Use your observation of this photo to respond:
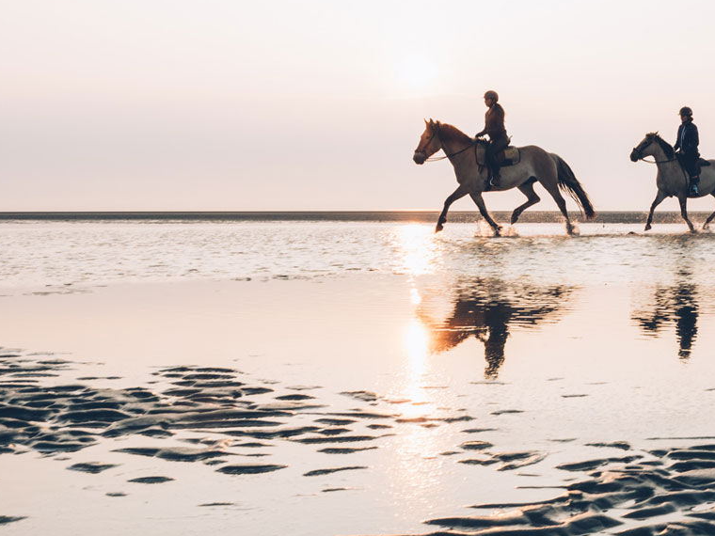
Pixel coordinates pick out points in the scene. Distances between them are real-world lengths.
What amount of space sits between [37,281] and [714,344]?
12.4 m

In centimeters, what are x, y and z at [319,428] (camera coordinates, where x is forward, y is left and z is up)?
(659, 22, -98)

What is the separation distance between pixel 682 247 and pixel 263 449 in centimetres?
2129

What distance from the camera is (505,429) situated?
6.43 meters

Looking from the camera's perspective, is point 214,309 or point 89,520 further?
point 214,309

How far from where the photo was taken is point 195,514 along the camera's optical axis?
4.92 meters

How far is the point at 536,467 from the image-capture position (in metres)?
5.49

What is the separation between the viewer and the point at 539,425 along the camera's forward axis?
651cm

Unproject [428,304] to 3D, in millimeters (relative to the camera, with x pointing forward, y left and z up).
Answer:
(13539, -923, -464)

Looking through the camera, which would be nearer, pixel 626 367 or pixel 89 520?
pixel 89 520

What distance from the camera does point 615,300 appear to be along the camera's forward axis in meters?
13.7

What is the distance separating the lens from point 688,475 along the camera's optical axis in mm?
5252

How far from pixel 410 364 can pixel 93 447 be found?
129 inches

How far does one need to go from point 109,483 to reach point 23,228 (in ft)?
180

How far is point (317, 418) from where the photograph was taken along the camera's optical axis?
6.87 meters

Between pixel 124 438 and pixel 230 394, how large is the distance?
133 cm

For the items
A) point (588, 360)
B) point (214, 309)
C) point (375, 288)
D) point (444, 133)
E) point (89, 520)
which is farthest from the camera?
point (444, 133)

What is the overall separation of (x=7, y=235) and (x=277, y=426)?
131 feet

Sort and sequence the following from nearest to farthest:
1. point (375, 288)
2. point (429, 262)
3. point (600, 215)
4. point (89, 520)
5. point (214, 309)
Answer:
point (89, 520)
point (214, 309)
point (375, 288)
point (429, 262)
point (600, 215)

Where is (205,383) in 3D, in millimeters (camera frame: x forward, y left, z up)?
(8268, 1138, -874)

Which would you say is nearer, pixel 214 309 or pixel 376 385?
pixel 376 385

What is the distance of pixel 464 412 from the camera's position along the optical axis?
274 inches

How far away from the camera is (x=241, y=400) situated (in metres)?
7.56
